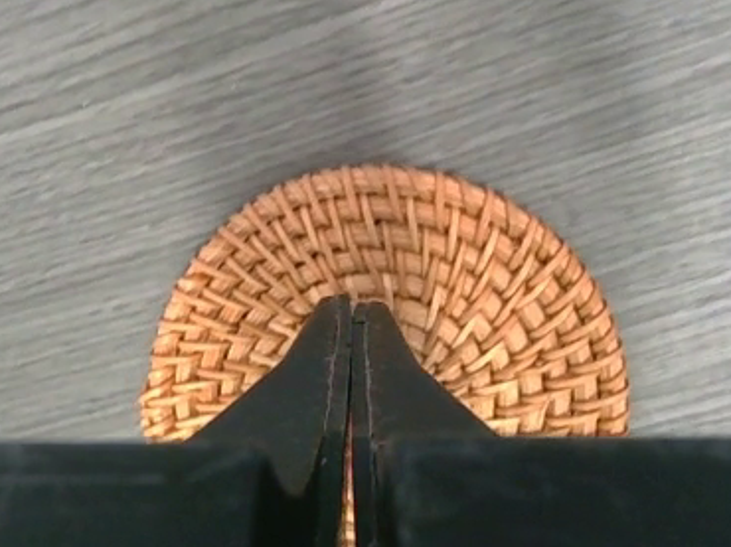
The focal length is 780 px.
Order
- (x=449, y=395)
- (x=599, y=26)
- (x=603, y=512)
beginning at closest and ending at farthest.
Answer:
(x=603, y=512) → (x=449, y=395) → (x=599, y=26)

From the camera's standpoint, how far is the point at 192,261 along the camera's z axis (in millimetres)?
153

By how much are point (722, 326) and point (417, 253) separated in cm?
6.2

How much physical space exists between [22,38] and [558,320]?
120mm

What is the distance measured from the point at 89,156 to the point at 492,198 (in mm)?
82

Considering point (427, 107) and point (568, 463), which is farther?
point (427, 107)

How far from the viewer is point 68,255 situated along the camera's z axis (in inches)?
6.45

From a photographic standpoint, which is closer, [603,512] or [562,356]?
[603,512]

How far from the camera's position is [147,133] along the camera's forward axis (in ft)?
0.511

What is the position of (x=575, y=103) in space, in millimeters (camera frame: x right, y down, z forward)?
(40, -32, 146)

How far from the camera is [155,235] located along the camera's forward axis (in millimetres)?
161

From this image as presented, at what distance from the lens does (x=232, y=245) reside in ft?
0.496

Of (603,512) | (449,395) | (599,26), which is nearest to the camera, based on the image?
(603,512)

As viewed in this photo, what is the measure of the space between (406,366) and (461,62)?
67 mm

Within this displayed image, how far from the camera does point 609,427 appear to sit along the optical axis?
14.9cm

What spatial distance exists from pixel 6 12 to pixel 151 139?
0.039m

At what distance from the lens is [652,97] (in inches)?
5.67

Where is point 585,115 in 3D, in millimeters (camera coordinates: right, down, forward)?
(42, -30, 146)

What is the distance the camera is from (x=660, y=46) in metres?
0.142

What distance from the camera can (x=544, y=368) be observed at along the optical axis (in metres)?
0.147

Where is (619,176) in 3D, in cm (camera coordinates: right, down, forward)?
(4.9, -1.9, 14.8)

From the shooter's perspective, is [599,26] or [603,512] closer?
[603,512]
